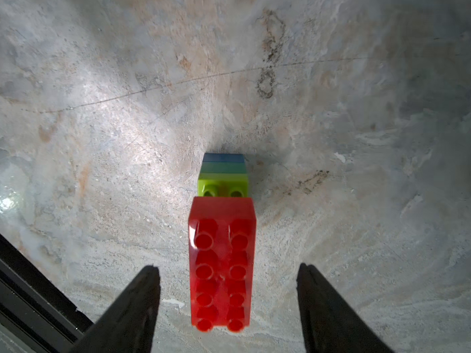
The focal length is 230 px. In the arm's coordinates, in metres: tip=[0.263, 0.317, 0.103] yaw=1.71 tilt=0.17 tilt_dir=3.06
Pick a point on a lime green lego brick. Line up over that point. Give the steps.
Lime green lego brick: at (217, 184)
Where the gripper would land: (222, 239)
Gap right in the image ~ -0.001 m
Gap up in the image ~ 0.012 m
Image right, in the arm's axes = (cos(yaw), sin(yaw)) = (cos(1.71), sin(1.71)) = (-0.139, 0.990)
Image up, in the arm's axes = (-sin(yaw), cos(yaw)) = (-0.990, -0.139)
Move = gap right * image right + gap up * image up = -0.001 * (-0.139, 0.990) + 0.012 * (-0.990, -0.139) = (-0.012, -0.003) m
Target = tip + move = (0.263, 0.317) + (-0.012, -0.003) = (0.251, 0.314) m
Length of the move = sqrt((-0.012)**2 + (-0.003)**2) = 0.012 m
Already lined up (within 0.02 m)? 0.012 < 0.02, so yes
